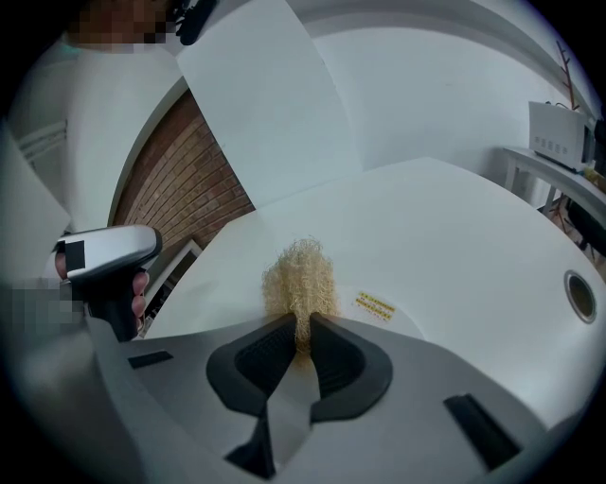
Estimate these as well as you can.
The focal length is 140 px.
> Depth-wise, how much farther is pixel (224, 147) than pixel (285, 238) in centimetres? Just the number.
11
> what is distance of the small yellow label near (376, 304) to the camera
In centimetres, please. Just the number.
10
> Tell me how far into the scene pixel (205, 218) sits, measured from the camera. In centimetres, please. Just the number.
78
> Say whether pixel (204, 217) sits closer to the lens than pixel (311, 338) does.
Nope.
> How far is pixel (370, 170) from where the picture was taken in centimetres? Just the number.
39
